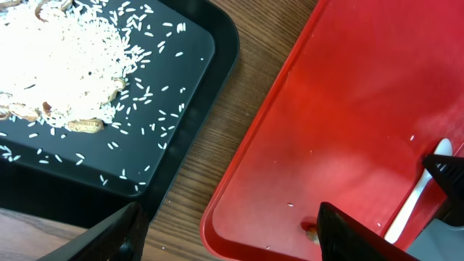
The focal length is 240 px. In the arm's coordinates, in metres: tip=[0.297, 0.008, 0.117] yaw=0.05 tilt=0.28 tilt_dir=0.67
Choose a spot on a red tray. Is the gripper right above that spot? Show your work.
Red tray: at (361, 109)
Going straight down, the gripper lands at: (198, 127)
Gap right in the picture ≈ 0.173 m
Gap up in the picture ≈ 0.011 m
Picture right, in the arm's axes = (cos(yaw), sin(yaw)) = (cos(0.05), sin(0.05)) = (0.999, 0.050)
Picture up, in the arm's axes = (-sin(yaw), cos(yaw)) = (-0.050, 0.999)
Move = gap right × picture right + gap up × picture up = 0.173 × (0.999, 0.050) + 0.011 × (-0.050, 0.999) = (0.172, 0.020) m
Goal = tip + move = (0.297, 0.008) + (0.172, 0.020) = (0.469, 0.028) m
Distance to move = √(0.172² + 0.020²) = 0.173 m
Lined up (within 0.02 m)? 0.173 ≥ 0.02, so no
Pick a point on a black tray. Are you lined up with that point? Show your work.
Black tray: at (39, 194)
Going straight down, the gripper lands at: (198, 127)
Gap right in the picture ≈ -0.126 m
Gap up in the picture ≈ -0.039 m
Picture right, in the arm's axes = (cos(yaw), sin(yaw)) = (cos(0.05), sin(0.05)) = (0.999, 0.050)
Picture up, in the arm's axes = (-sin(yaw), cos(yaw)) = (-0.050, 0.999)
Move = gap right × picture right + gap up × picture up = -0.126 × (0.999, 0.050) + (-0.039) × (-0.050, 0.999) = (-0.124, -0.045) m
Goal = tip + move = (0.297, 0.008) + (-0.124, -0.045) = (0.173, -0.037) m
Distance to move = √((-0.124)² + (-0.045)²) = 0.132 m
Lined up (within 0.02 m)? 0.132 ≥ 0.02, so no
